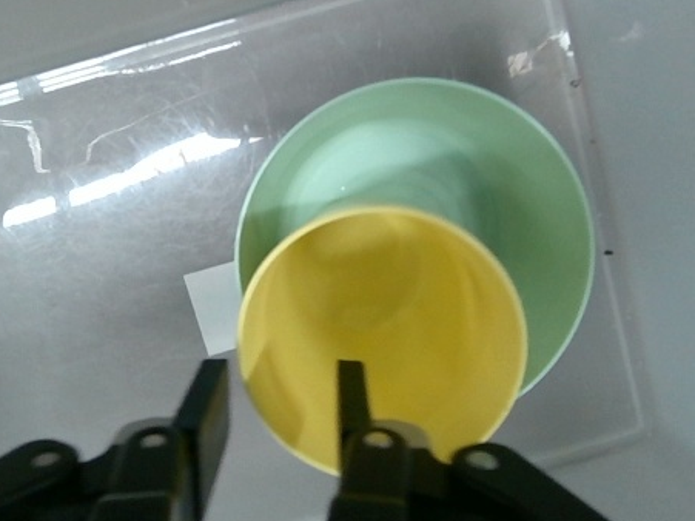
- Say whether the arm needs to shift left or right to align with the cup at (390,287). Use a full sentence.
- The cup at (390,287) is positioned to the gripper's right.
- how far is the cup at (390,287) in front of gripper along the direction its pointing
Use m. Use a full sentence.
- The cup at (390,287) lies ahead of the gripper tips, along the gripper axis, by 0.070m.
